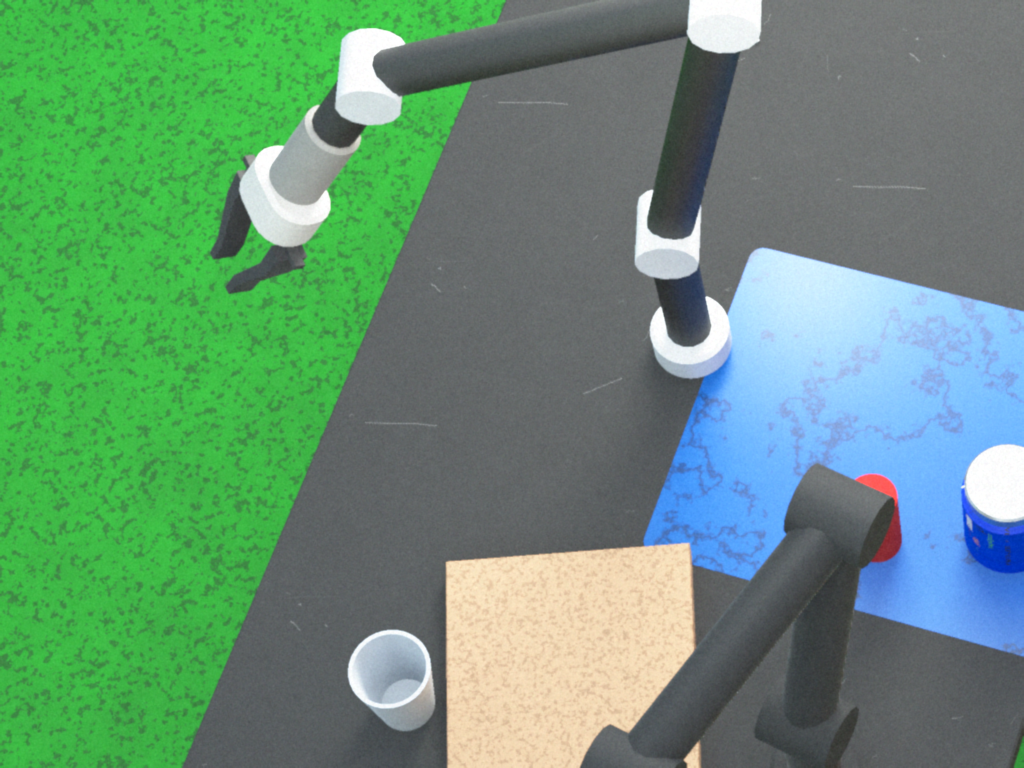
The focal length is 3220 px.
(1) Need depth of the cup near (394, 679) from the camera. [metres]
Solution: 2.69 meters.
(2) Need depth of the spot at (720, 118) from the camera. [metres]
Solution: 2.44 meters.
(3) Need depth of the spot at (294, 227) from the camera. [metres]
Solution: 2.62 meters.
